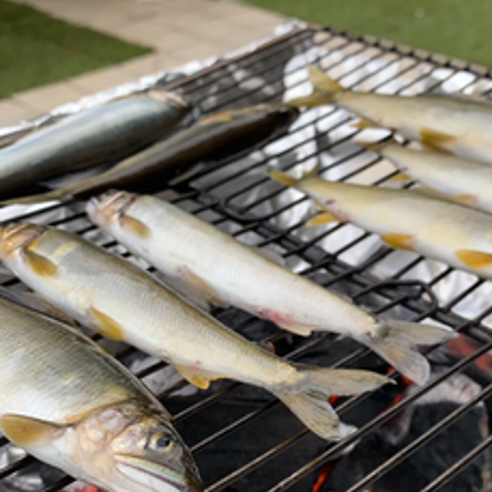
the grilled fish seen at x=254, y=278 range from camera = 49.1 cm
